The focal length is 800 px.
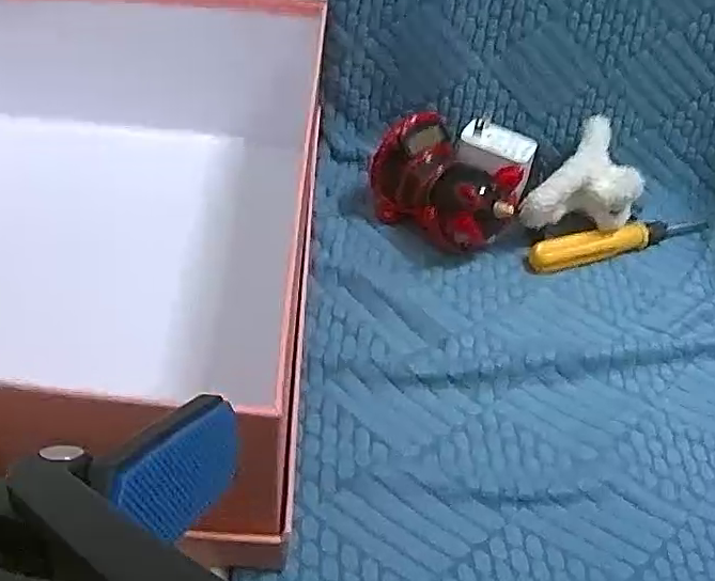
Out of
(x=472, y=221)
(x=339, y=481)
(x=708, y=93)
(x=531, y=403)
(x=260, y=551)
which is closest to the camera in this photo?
(x=260, y=551)

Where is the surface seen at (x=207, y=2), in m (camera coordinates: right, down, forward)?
(-0.106, -0.191, 0.517)

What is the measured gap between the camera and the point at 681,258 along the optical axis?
1.811 ft

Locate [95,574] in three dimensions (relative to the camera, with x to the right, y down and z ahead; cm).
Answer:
(-2.8, 2.9, 7.7)

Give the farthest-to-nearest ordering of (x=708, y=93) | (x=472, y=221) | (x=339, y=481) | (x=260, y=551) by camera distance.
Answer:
(x=708, y=93) → (x=472, y=221) → (x=339, y=481) → (x=260, y=551)

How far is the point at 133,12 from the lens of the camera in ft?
1.71

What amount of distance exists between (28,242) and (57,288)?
4.8 centimetres

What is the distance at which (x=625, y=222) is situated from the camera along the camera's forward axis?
0.55 meters

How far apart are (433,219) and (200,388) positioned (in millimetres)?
186

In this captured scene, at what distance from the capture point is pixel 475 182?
19.91 inches

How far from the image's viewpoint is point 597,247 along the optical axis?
53.2cm

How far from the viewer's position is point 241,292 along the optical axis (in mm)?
486

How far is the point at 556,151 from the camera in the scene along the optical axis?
23.34 inches

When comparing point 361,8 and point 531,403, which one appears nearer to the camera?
point 531,403

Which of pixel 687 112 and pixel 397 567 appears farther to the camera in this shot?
pixel 687 112

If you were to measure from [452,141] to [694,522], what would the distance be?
1.043 feet

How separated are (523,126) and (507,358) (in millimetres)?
199

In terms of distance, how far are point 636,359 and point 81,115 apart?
43.0 cm

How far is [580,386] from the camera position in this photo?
0.46m

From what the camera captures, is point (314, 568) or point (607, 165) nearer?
point (314, 568)

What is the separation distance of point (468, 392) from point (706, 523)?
0.497 ft

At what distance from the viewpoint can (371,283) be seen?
0.50 m

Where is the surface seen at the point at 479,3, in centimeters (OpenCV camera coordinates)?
(8.0, -19.6, 52.5)
